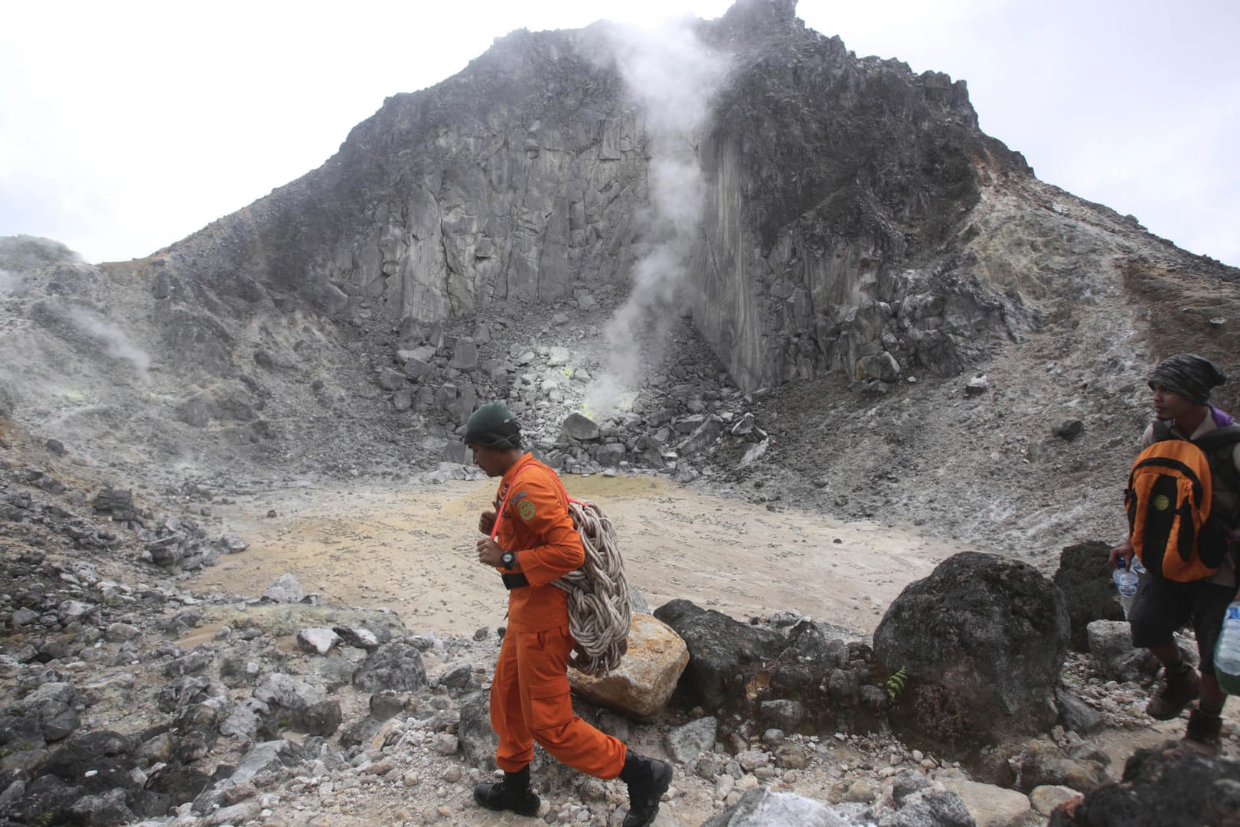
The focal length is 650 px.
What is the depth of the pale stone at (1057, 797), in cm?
256.1
